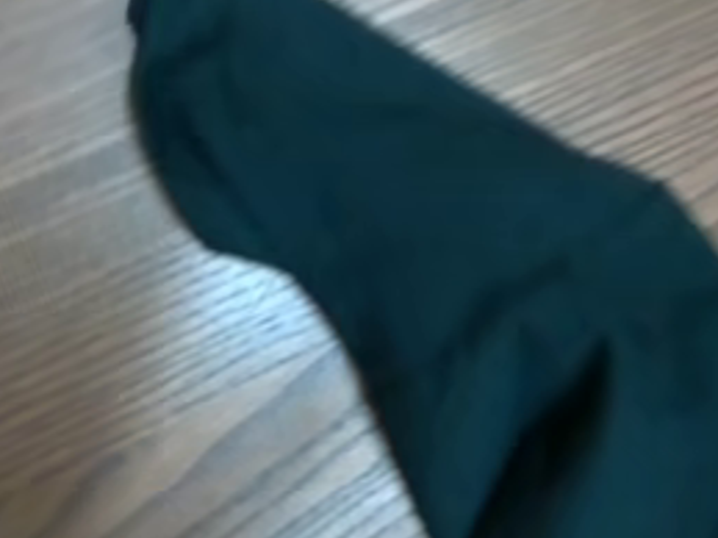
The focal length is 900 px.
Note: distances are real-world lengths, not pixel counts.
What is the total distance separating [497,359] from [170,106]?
0.134 metres

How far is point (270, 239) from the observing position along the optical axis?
29.7 cm

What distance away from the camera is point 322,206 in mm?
297

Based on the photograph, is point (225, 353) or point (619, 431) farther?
point (225, 353)

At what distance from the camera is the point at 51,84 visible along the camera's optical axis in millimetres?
291

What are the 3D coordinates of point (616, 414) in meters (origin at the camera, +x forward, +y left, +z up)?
(0.276, -0.079, -0.045)

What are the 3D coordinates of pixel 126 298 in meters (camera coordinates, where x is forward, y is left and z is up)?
(0.294, 0.076, -0.010)

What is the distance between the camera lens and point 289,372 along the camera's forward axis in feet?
0.993

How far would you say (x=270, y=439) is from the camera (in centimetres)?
30.1

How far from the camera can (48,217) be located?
0.290 metres

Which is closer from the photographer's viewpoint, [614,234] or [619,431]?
[619,431]

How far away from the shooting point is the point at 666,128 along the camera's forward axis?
12.94 inches

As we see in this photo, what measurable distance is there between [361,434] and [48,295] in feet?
0.371

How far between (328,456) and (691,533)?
4.84 inches

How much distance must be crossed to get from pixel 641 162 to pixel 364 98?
105 millimetres

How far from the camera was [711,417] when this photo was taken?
31.0 centimetres

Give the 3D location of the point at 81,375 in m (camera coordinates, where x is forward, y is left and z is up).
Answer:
(0.291, 0.090, -0.035)

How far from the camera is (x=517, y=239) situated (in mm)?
305

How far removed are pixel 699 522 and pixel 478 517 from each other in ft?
0.244

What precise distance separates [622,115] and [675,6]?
4.5 centimetres
